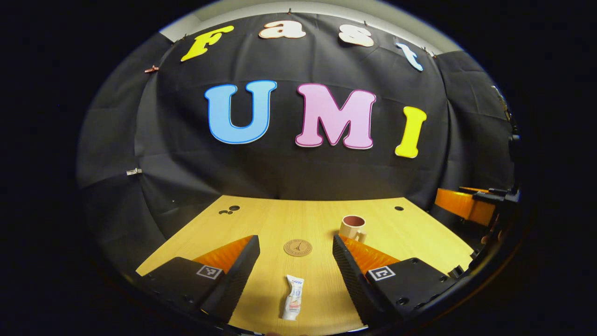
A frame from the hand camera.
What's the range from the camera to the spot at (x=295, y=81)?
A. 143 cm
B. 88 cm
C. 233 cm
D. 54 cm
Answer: D
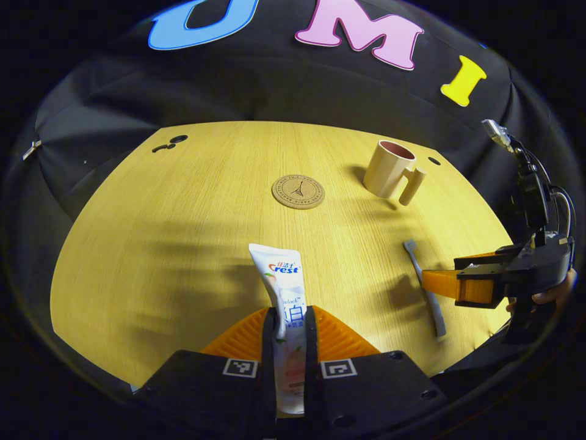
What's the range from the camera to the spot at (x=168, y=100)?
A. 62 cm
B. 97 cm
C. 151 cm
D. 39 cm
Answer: D
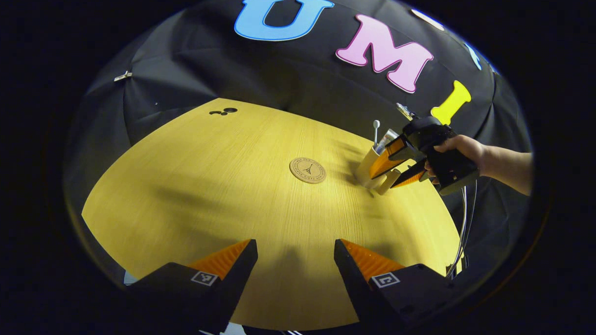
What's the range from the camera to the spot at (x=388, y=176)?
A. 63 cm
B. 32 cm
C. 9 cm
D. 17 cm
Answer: B
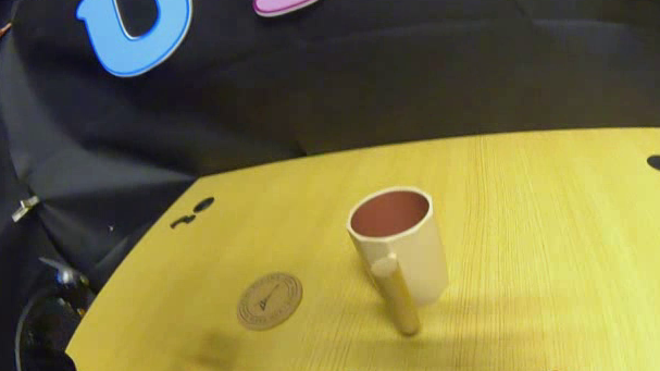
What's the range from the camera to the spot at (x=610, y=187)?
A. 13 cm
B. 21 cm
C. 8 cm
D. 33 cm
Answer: D
